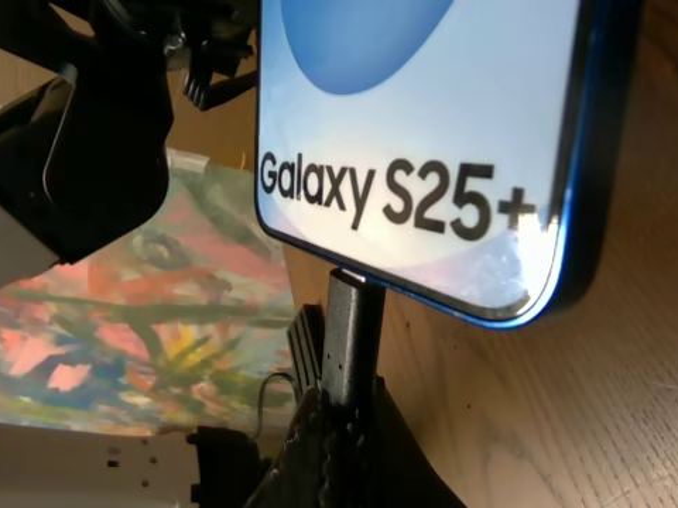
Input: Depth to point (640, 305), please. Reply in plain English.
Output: Point (640, 305) has a depth from the camera of 9.5 inches.
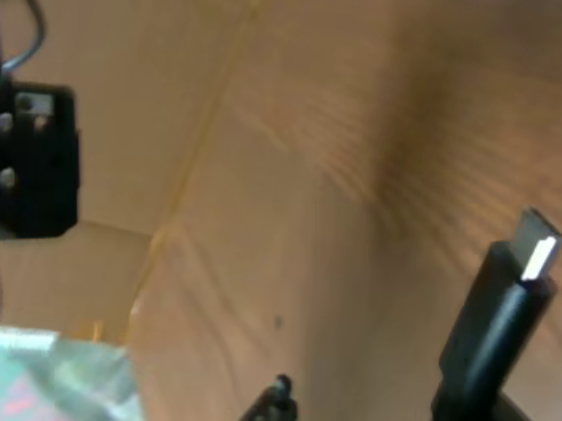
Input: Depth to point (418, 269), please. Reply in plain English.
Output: Point (418, 269) has a depth from the camera of 14.7 inches.
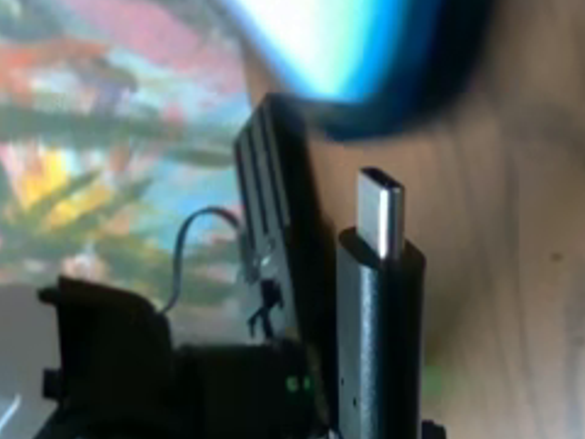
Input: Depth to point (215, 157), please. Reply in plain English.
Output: Point (215, 157) has a depth from the camera of 47.6 inches.
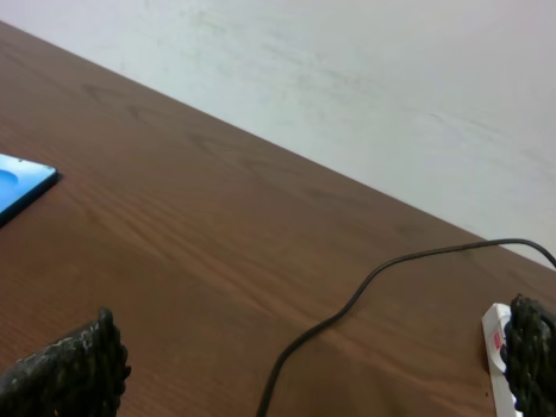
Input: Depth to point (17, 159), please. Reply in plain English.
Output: Point (17, 159) has a depth from the camera of 15.7 inches.
